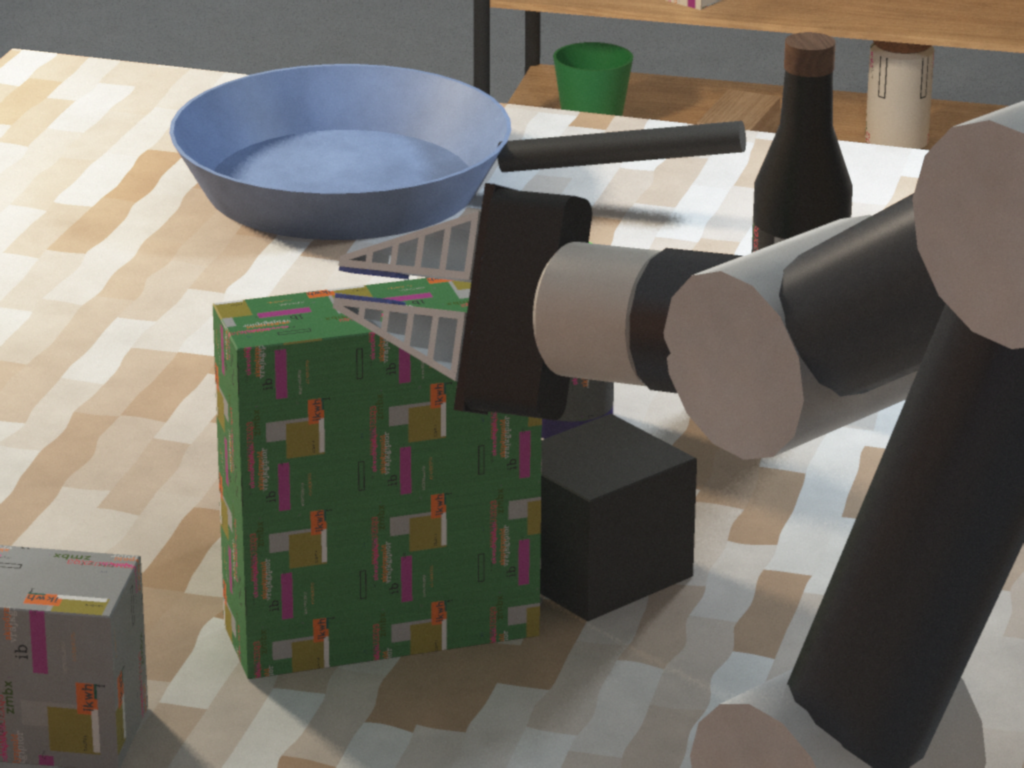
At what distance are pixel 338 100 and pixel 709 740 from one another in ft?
3.818

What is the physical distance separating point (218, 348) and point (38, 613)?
0.175m

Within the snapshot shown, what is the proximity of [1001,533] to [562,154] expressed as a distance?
1.093 meters

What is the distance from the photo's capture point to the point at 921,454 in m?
1.287

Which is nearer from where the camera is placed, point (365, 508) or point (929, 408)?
point (929, 408)

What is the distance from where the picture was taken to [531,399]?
5.003ft

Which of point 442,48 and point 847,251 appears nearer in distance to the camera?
point 847,251

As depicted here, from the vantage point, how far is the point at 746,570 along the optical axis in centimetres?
193.0

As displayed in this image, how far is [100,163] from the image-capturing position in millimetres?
2454

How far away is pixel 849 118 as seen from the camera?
372.7cm

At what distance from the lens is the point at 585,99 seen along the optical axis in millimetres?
3639

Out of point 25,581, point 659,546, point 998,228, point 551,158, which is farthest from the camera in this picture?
point 551,158

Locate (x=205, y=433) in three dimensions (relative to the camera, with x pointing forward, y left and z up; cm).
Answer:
(207.7, 18.6, -3.0)

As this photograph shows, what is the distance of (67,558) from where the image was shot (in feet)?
5.747

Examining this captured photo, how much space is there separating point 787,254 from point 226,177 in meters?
0.928

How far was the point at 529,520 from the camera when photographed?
6.001ft

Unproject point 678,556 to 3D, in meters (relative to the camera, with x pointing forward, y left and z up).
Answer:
(1.908, -0.093, -0.096)
